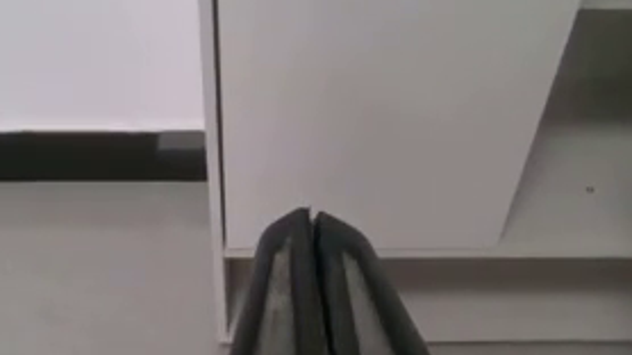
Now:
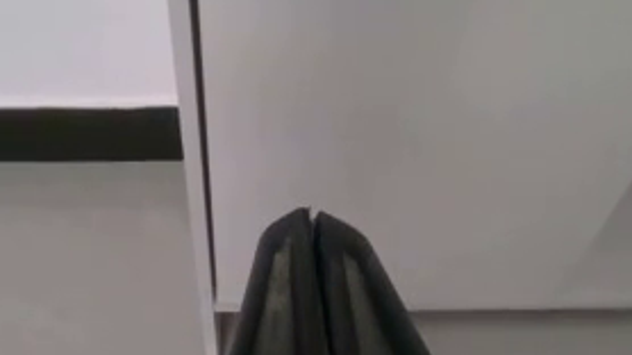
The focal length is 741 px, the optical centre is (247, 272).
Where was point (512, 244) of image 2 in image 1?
[458, 188]
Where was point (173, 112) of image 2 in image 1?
[191, 136]
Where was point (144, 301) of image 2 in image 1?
[165, 283]
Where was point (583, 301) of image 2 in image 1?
[523, 250]
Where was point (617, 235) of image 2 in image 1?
[549, 204]
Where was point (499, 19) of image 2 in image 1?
out of view
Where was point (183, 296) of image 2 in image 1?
[198, 280]
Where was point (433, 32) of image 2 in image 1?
[381, 1]
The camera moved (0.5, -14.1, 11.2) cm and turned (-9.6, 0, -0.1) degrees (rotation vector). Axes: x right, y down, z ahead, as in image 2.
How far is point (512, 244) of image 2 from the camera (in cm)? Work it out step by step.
In image 1: (458, 188)
Lens distortion: small
Corrected for the turn = (458, 188) rotated by (9.6, 0, 0.1) degrees = (465, 59)
Shift in y = 59 − 244 = -185 px
Pixels from centre = 59 − 272 = -213 px
Depth = (focal length × move down − pixels from centre × move ahead) / shift = (741 × (-14.1) − (-213) × 11.2) / (-185) = (-10448.1 − (-2385.6)) / (-185) = -8062.5 / (-185) = 43.6 cm
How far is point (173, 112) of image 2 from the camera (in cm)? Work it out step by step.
In image 1: (191, 136)
Lens distortion: small
Corrected for the turn = (191, 136) rotated by (9.6, 0, 0.1) degrees = (189, 2)
Shift in y = 2 − 112 = -110 px
Pixels from centre = 2 − 272 = -270 px
Depth = (focal length × move down − pixels from centre × move ahead) / shift = (741 × (-14.1) − (-270) × 11.2) / (-110) = (-10448.1 − (-3024)) / (-110) = -7424.1 / (-110) = 67.5 cm
